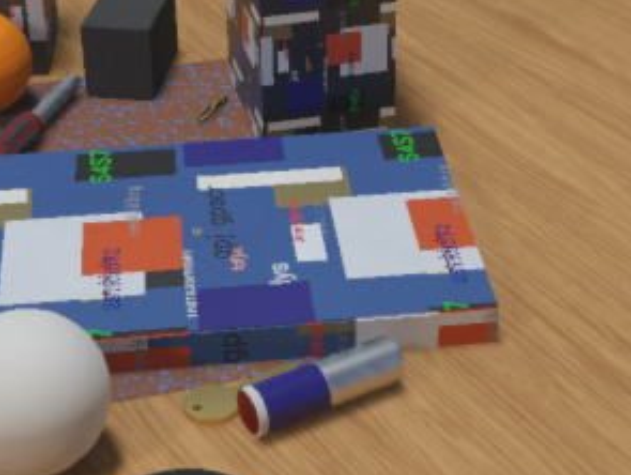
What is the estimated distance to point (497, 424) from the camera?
2.227ft

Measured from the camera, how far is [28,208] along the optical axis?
0.790 meters

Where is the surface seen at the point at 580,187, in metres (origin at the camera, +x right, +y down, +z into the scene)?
(0.137, -0.026, 0.836)

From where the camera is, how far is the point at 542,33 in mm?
987

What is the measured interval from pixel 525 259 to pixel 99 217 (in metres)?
0.205

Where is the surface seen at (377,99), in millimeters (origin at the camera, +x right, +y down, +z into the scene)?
(33, -73, 861)

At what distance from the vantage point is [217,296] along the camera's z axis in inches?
28.58

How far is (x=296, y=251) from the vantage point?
0.755m

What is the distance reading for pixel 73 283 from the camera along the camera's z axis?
0.736 meters

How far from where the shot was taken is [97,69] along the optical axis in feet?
2.994

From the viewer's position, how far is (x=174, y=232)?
2.527 feet

